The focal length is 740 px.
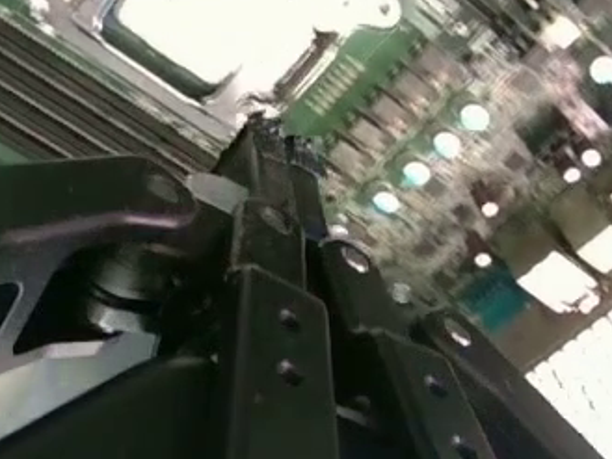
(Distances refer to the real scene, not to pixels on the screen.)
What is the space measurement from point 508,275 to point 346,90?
98mm

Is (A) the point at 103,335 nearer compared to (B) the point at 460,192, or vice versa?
(A) the point at 103,335

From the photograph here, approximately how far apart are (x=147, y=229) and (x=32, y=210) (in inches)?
0.71

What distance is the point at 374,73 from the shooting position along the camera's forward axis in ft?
0.783

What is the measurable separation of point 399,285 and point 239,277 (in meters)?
0.198

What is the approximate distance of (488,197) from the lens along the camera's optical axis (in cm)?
26.8

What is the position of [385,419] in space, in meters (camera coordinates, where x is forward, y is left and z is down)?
(0.092, -0.009, 0.023)

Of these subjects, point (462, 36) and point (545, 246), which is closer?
point (462, 36)

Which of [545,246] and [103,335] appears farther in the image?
[545,246]

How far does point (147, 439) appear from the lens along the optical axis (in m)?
0.073

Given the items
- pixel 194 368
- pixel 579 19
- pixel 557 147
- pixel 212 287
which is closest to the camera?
pixel 194 368

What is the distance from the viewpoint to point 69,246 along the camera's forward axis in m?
0.092

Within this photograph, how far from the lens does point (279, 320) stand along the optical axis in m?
0.092

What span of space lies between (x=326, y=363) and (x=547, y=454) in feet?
0.114

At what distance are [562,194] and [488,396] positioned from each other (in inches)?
7.03

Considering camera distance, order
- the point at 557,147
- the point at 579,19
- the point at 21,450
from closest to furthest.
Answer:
the point at 21,450 < the point at 579,19 < the point at 557,147

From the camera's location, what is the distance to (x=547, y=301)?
0.261 m

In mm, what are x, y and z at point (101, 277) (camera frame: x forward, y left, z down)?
(104, 29, 7)

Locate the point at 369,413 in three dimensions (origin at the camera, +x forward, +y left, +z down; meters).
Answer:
(0.096, -0.008, 0.023)

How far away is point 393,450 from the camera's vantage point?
3.45 inches

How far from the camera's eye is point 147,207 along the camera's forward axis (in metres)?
0.102

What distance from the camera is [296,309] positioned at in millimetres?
96

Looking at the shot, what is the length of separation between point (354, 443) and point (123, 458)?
0.031 m
